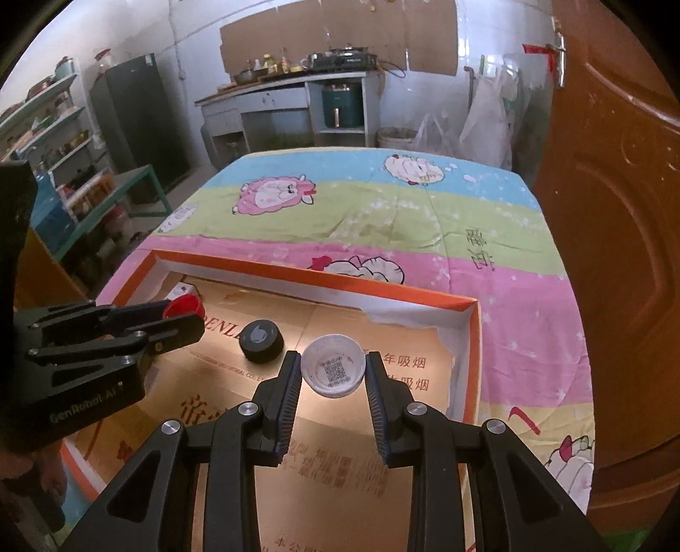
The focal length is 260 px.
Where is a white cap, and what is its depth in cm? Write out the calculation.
Position in the image: (334, 361)
Endpoints: (332, 334), (332, 398)
Size in the image = 398 - 334 = 64 px
Real size ≈ 3.1 cm
Depth = focal length * real size / size in the image = 260 * 3.1 / 64 = 12.6 cm
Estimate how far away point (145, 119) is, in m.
1.525
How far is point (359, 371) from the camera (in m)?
0.117
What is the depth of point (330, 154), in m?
0.402
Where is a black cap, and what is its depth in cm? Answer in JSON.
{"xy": [260, 340], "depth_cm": 16.6}
